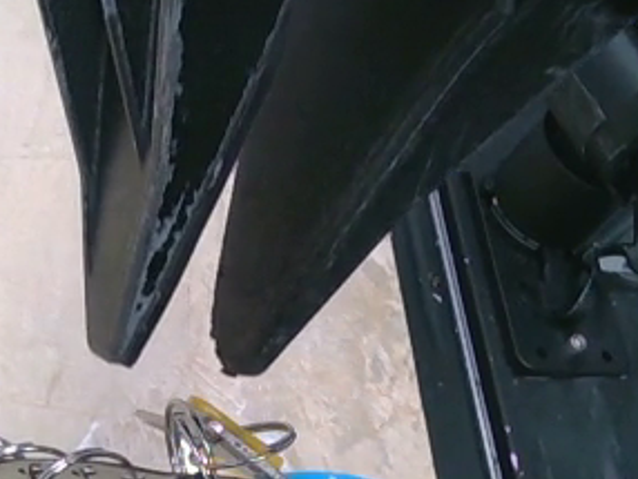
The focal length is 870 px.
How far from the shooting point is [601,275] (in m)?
0.495

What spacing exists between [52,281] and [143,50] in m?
0.293

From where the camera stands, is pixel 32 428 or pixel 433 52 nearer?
pixel 433 52

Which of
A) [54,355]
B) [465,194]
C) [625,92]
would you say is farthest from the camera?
[465,194]

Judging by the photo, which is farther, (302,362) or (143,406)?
(302,362)

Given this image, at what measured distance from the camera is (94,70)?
124 millimetres

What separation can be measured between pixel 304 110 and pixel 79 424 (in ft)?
0.847

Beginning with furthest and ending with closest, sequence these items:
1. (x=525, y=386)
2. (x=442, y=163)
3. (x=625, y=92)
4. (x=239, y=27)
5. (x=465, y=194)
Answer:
(x=465, y=194) > (x=525, y=386) > (x=625, y=92) > (x=442, y=163) > (x=239, y=27)

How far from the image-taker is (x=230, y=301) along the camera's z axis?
14.5 cm

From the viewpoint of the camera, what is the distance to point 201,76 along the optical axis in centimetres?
9.9

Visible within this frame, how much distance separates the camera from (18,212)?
401 mm

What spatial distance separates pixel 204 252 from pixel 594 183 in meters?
0.195

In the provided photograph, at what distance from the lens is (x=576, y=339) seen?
1.521ft

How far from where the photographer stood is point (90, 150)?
125 millimetres

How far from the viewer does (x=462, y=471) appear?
0.407 meters

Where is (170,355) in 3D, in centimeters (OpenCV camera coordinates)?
(-6.7, 5.2, 38.6)

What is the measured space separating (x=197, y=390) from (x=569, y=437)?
0.621ft

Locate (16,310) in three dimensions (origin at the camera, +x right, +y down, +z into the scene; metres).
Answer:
(-0.132, 0.031, 0.372)

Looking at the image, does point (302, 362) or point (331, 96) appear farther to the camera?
point (302, 362)

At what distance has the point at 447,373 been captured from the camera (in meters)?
0.438

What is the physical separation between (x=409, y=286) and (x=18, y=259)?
197mm

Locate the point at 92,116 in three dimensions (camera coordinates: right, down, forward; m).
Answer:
(-0.032, -0.017, 0.125)
